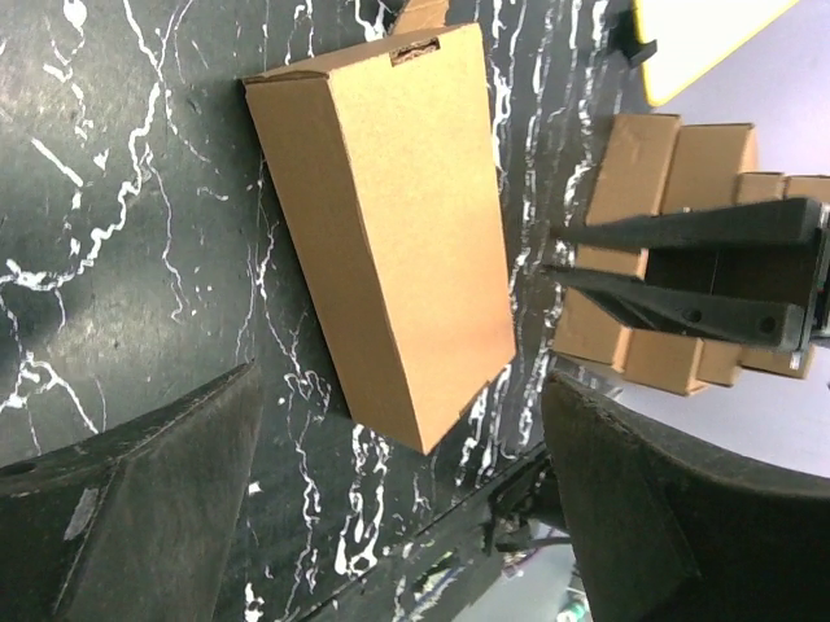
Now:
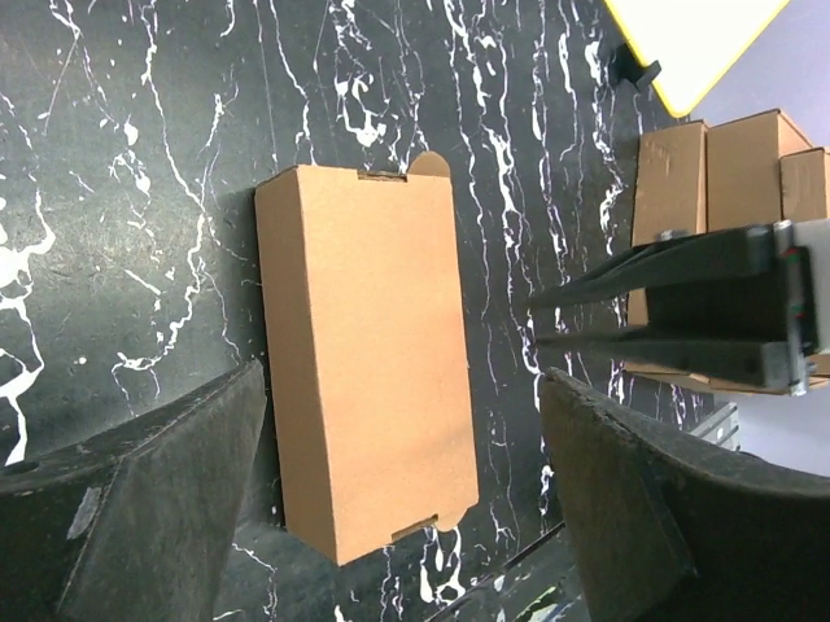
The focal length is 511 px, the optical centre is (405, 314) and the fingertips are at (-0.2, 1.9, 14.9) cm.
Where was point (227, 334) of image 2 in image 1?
[169, 257]
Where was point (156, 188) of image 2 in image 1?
[94, 25]
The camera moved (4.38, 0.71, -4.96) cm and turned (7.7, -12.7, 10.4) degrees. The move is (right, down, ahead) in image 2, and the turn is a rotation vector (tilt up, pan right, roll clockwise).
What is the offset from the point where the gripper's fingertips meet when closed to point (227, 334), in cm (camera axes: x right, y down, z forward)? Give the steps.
In image 1: (169, 257)
Lens distortion: small
Without the rotation = (169, 257) rotated by (-7.7, 12.7, -10.4) degrees = (295, 358)
Shift in x = 295 - 227 = 68 px
Pixels from centre = 295 - 405 = -110 px
Depth = (focal length × move right - pixels from centre × move ahead) / shift = (511 × 4.38 - (-110) × (-4.96)) / 68 = (2238.18 - 545.6) / 68 = 1692.58 / 68 = 24.9 cm
Right of the camera = (x - centre x) × depth / focal length = (227 - 405) × 24.9 / 511 = -8.7 cm
Down from the camera = (y - centre y) × depth / focal length = (334 - 314) × 24.9 / 511 = 1.0 cm
Offset = (right, down, depth) - fingertips = (-8.7, 1.0, 24.9) - (-0.2, 1.9, 14.9) = (-8.5, -0.9, 10.0) cm
If I closed now, would that point be between the fingertips? no
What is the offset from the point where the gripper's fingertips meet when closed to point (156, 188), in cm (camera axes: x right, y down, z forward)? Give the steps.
In image 1: (94, 25)
Lens distortion: small
Without the rotation = (94, 25) rotated by (-7.7, 12.7, -10.4) degrees = (211, 175)
Shift in x = 211 - 156 = 55 px
Pixels from centre = 211 - 405 = -194 px
Depth = (focal length × move right - pixels from centre × move ahead) / shift = (511 × 4.38 - (-194) × (-4.96)) / 55 = (2238.18 - 962.24) / 55 = 1275.94 / 55 = 23.2 cm
Right of the camera ≈ -11.5 cm
Down from the camera ≈ -5.8 cm
Offset = (right, down, depth) - fingertips = (-11.5, -5.8, 23.2) - (-0.2, 1.9, 14.9) = (-11.3, -7.7, 8.3) cm
If I closed now, would that point be between the fingertips? no
